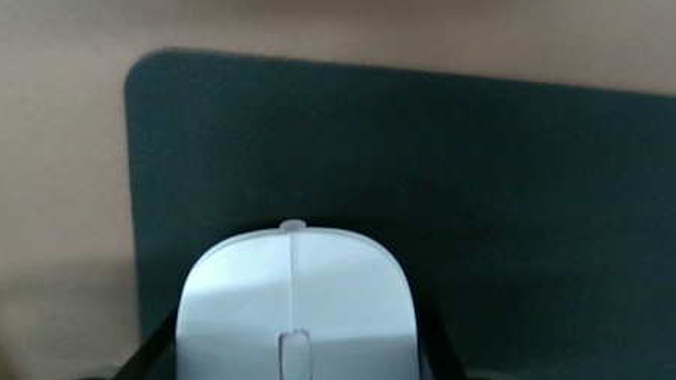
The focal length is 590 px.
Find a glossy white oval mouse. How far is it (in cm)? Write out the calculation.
Position in the image: (295, 365)
Edges: (176, 345), (416, 345)
Size in the image = 416 - 176 = 240 px
Real size ~ 5.4 cm
Distance from the camera = focal length * real size / size in the image = 590 * 5.4 / 240 = 13.3 cm
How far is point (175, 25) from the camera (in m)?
0.123
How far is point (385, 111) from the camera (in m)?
0.129
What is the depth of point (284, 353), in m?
0.131
